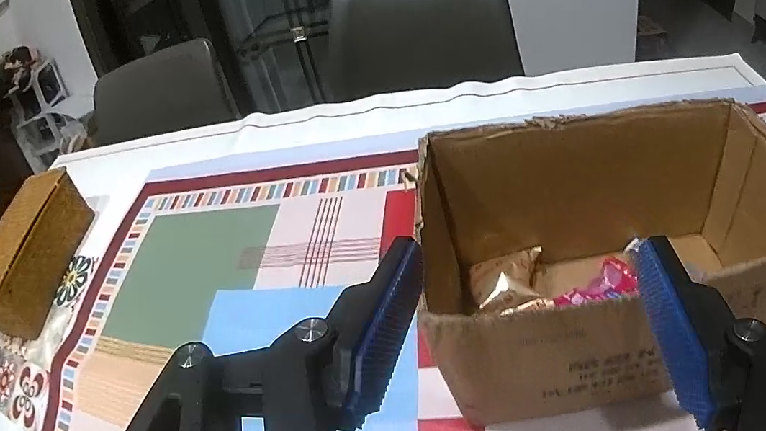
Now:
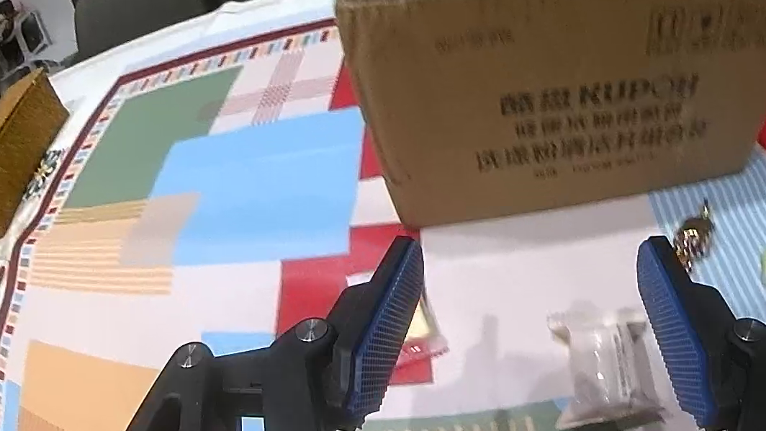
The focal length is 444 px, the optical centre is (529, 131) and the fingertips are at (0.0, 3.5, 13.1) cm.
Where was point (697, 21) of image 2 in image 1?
[749, 294]
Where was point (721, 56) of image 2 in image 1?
out of view
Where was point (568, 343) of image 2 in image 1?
out of view
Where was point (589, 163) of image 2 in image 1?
[639, 383]
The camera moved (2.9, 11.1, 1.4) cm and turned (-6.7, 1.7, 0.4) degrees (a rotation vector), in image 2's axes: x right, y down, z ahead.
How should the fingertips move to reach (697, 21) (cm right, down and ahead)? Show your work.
In image 1: (749, 294)
Lens distortion: too large to triangulate
Depth by eye ≈ 19.4 cm
Right of the camera ≈ 7.9 cm
Down from the camera ≈ -5.1 cm
From the fingertips = (right, down, depth) − fingertips = (7.9, -5.1, 19.4) − (0.0, 3.5, 13.1) = (7.9, -8.6, 6.3) cm
Between the fingers? no
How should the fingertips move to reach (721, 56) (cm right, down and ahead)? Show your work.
In image 1: out of view, so can't triangulate
Depth by eye ≈ 21.0 cm
Right of the camera ≈ 9.8 cm
Down from the camera ≈ -3.8 cm
From the fingertips = (right, down, depth) − fingertips = (9.8, -3.8, 21.0) − (0.0, 3.5, 13.1) = (9.8, -7.3, 7.9) cm
Between the fingers? no
